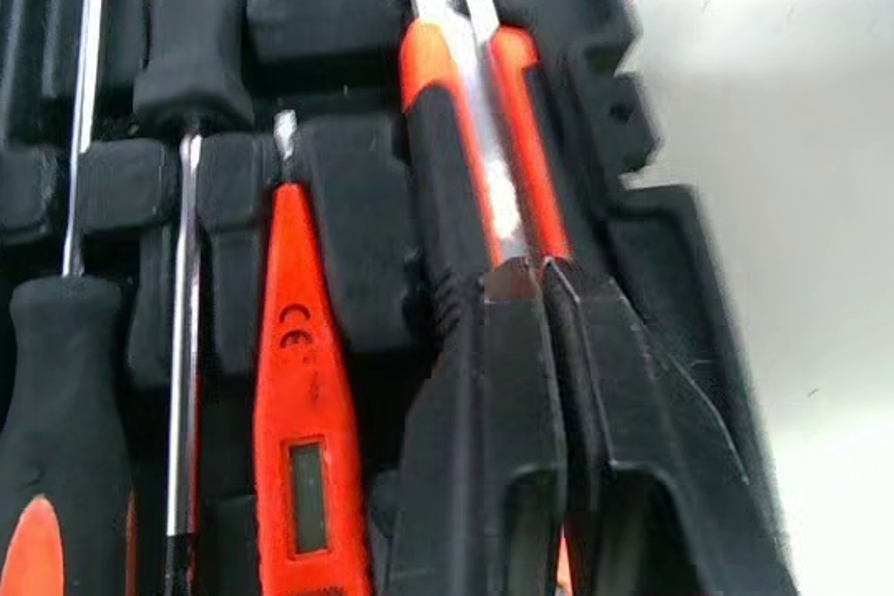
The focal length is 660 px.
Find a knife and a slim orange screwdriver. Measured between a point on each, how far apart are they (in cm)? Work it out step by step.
Knife: at (466, 146), depth ~ 13.3 cm
Slim orange screwdriver: at (304, 394), depth ~ 11.5 cm
Difference across the image ~ 5.4 cm
Depth difference = 13.3 - 11.5 = 1.8 cm
Distance = sqrt(difference across the image**2 + depth difference**2) = sqrt(5.4**2 + 1.8**2) = 5.7 cm
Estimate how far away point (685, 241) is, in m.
0.127
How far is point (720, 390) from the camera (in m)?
0.115
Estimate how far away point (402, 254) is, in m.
0.127
